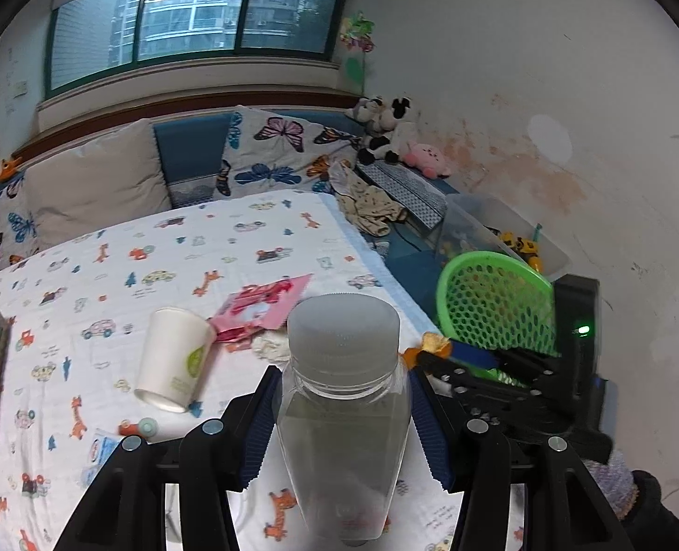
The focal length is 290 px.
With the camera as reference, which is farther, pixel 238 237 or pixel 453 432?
pixel 238 237

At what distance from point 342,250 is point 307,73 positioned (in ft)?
5.888

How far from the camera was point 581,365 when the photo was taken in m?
0.112

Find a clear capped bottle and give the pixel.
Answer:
(343, 426)

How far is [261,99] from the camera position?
1.247 m

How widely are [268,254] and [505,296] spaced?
0.428 meters

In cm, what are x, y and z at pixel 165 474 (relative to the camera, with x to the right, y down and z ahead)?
(-5.2, 5.7, 5.7)

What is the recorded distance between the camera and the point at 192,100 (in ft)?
3.516

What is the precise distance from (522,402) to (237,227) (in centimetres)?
46.0

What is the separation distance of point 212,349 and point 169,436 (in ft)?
0.356

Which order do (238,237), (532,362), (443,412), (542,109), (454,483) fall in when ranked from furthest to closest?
1. (542,109)
2. (238,237)
3. (532,362)
4. (443,412)
5. (454,483)

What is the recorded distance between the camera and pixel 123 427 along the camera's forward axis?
7.54 inches

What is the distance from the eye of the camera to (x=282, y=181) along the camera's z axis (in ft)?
3.610

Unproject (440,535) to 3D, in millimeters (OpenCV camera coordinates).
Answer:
(92, 233, 167)

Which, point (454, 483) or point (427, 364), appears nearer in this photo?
point (454, 483)

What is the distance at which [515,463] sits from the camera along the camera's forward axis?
58 mm

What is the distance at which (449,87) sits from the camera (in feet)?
3.378

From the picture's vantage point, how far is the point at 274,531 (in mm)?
159
